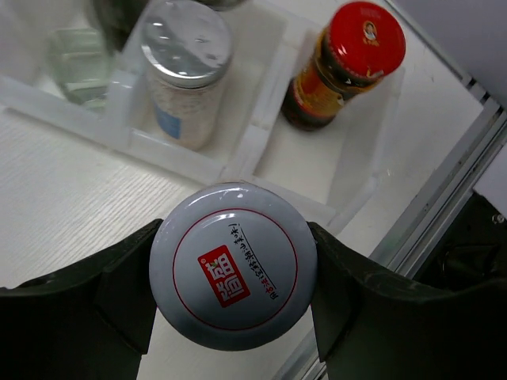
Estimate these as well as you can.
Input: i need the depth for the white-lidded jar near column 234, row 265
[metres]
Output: 0.105
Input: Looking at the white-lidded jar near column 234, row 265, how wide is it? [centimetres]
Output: 5.8
